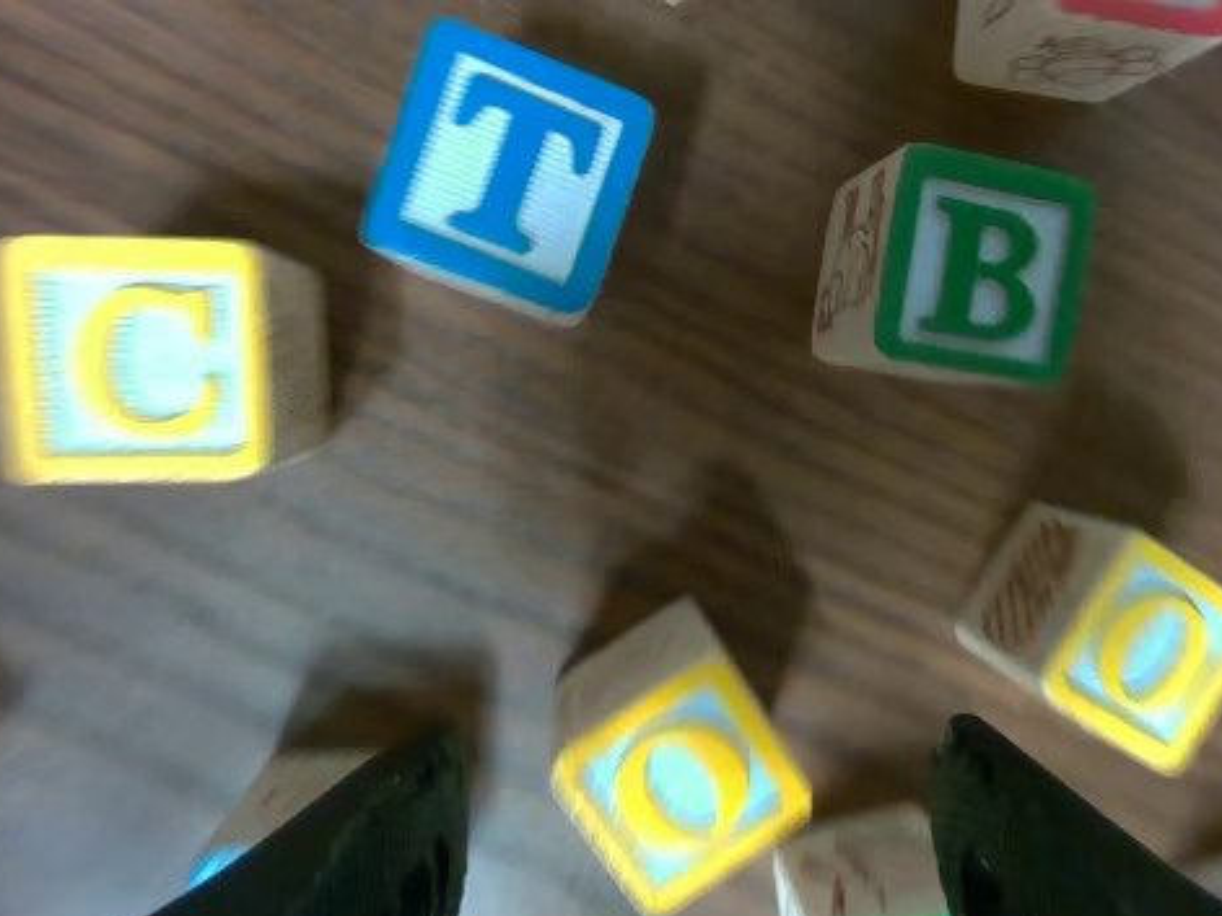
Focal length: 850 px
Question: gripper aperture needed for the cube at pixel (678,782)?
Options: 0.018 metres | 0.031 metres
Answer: 0.031 metres

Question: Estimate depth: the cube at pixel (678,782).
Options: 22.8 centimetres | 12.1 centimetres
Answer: 12.1 centimetres

